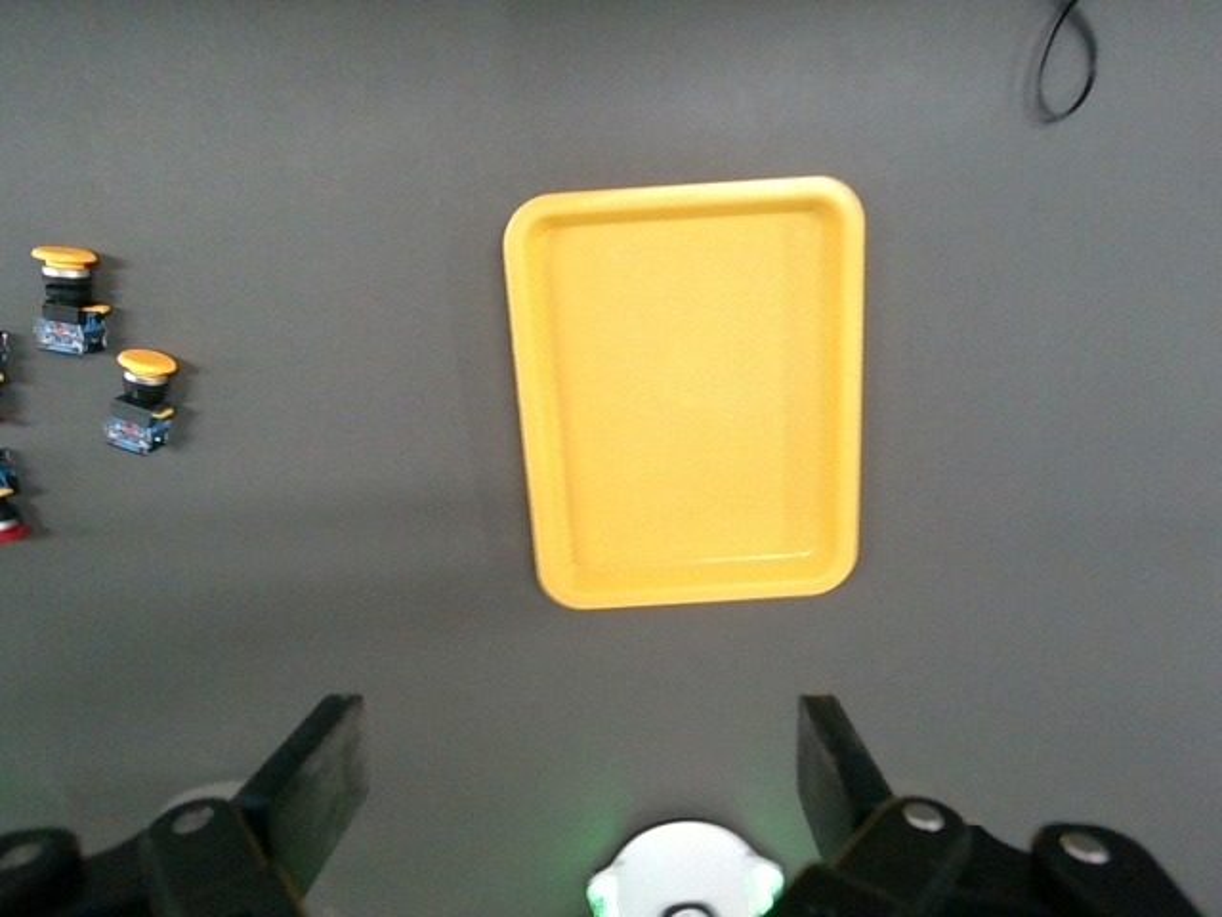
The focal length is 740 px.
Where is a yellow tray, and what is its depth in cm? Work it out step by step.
Pixel: (686, 394)
Edges: (681, 186), (706, 602)
Span in pixels = sqrt((706 - 681)^2 + (602 - 186)^2) = 417 px
True span ≈ 33.6 cm
Depth = focal length * true span / span in pixels = 740 * 33.6 / 417 = 59.6 cm
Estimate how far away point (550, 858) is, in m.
0.74
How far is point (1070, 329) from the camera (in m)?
0.59
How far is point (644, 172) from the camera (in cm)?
55.5
